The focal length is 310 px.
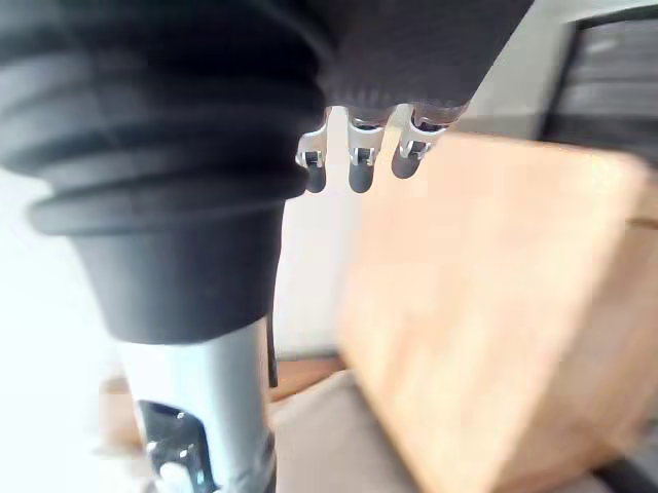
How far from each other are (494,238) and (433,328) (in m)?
0.138

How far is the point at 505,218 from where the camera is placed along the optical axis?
11.53 inches

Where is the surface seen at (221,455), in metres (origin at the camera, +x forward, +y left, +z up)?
(0.071, 0.022, -0.045)

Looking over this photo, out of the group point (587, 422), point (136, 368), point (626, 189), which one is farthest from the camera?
point (587, 422)

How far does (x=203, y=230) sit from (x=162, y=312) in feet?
0.058

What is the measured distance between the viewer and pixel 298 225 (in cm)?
57.2

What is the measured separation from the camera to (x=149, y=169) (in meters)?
0.048

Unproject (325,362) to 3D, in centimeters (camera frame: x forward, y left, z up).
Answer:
(67.2, -1.1, -22.4)

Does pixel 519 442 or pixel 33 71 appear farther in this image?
pixel 519 442

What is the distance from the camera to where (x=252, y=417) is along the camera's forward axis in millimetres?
75

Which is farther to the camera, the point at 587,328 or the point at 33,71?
the point at 587,328

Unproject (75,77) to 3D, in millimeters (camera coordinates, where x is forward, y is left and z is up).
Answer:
(41, 33, 24)

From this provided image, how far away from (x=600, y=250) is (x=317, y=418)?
49.3 cm

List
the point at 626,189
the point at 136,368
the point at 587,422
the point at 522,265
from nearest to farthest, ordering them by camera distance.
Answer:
the point at 136,368 → the point at 626,189 → the point at 522,265 → the point at 587,422

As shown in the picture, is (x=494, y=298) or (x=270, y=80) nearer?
(x=270, y=80)

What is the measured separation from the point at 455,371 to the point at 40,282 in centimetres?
59.4

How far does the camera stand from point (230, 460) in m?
0.072

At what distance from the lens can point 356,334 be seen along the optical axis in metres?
0.567

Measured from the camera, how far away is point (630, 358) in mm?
337

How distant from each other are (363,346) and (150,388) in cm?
51.1

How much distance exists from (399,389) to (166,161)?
0.477 m

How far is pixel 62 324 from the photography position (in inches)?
19.77

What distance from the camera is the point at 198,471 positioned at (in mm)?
70
